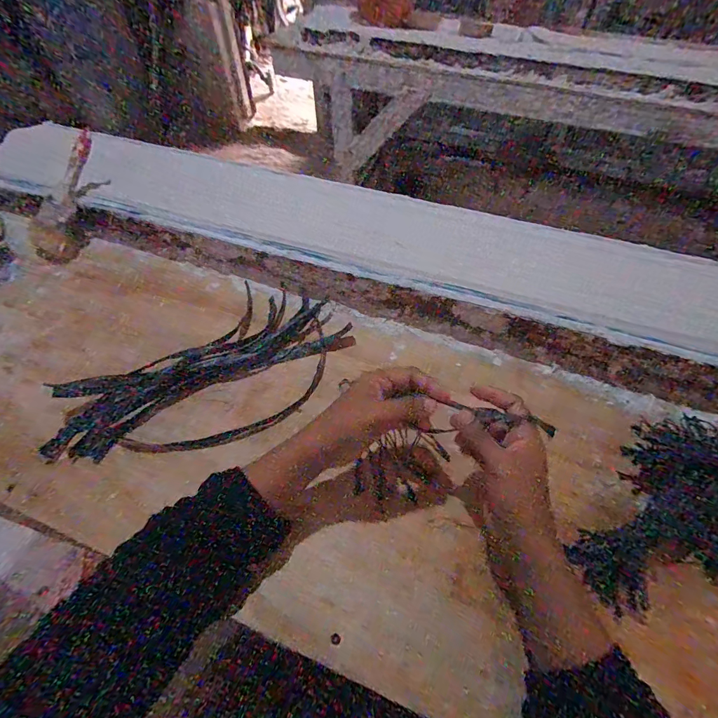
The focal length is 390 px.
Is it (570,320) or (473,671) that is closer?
(473,671)

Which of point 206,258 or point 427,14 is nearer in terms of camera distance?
point 206,258

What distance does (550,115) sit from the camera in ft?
3.58

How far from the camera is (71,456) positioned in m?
0.39

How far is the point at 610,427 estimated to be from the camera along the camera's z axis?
43.2 cm

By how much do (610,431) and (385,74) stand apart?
118.4cm

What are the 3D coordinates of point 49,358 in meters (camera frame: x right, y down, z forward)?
(-0.377, -0.001, 0.474)

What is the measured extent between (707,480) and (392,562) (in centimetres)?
32.1

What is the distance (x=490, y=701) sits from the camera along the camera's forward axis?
0.29m

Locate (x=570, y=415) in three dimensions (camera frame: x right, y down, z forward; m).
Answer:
(0.242, 0.065, 0.444)

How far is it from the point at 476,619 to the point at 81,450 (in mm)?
408

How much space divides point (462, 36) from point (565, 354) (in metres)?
1.01

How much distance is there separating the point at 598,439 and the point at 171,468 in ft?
1.50

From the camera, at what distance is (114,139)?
22.83 inches

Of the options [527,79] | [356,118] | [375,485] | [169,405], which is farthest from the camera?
[356,118]

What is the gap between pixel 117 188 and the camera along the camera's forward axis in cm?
60.7

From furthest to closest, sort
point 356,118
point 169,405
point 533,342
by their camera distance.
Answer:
point 356,118 > point 533,342 > point 169,405

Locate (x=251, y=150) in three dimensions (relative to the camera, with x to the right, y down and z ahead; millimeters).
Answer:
(-605, -1176, 2197)

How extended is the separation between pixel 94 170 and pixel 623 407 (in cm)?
78.2

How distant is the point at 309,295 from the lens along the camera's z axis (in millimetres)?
536

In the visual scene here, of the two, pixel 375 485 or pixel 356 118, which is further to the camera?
pixel 356 118

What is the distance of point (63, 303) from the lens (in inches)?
21.18

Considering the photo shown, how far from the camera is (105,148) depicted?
0.57 metres
